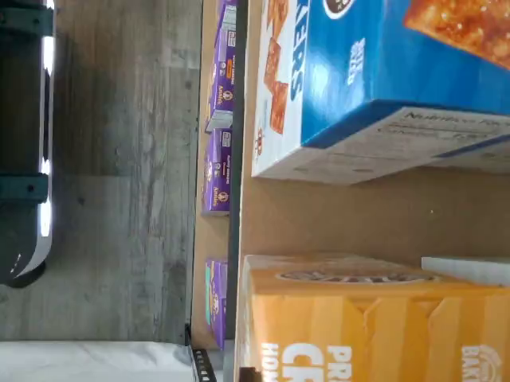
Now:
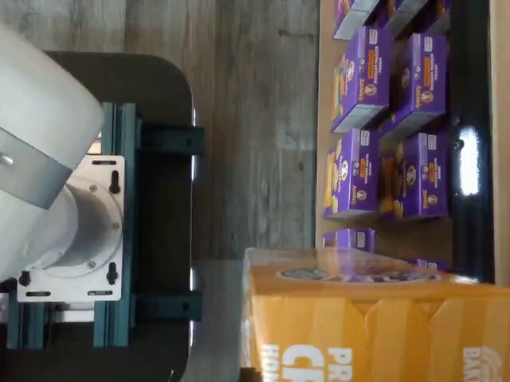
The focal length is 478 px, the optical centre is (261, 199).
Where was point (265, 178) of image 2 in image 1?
[151, 95]
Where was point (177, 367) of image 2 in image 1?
[25, 251]
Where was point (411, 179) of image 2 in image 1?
hidden
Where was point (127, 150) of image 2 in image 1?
out of view
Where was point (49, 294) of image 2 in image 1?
out of view
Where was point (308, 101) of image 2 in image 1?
[197, 19]
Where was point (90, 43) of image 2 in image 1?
out of view
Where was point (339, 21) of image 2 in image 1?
out of view
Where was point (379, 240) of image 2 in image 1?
hidden
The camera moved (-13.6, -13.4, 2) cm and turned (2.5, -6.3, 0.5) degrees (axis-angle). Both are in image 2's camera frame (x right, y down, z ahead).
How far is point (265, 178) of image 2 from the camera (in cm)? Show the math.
Match in image 1: (151, 95)
Lens distortion: small
With the camera's turn undone = (151, 95) rotated by (-2.5, 6.3, -0.5) degrees = (205, 119)
Disparity in x = 205 - 265 = -60 px
Pixels from centre = 205 - 261 = -56 px
Depth = (focal length * move right - pixels from centre * move ahead) / disparity = (478 * (-13.6) - (-56) * 2) / (-60) = (-6500.8 - (-112)) / (-60) = -6388.8 / (-60) = 106.5 cm
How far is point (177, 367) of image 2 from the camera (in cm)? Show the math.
Match in image 1: (25, 251)
Lens distortion: small
With the camera's turn undone = (25, 251) rotated by (-2.5, 6.3, -0.5) degrees = (87, 271)
Disparity in y = 271 - 367 = -96 px
Pixels from centre = 271 - 199 = 72 px
Depth = (focal length * move down - pixels from centre * move ahead) / disparity = (478 * (-13.4) - 72 * 2) / (-96) = (-6405.2 - 144) / (-96) = -6549.2 / (-96) = 68.2 cm
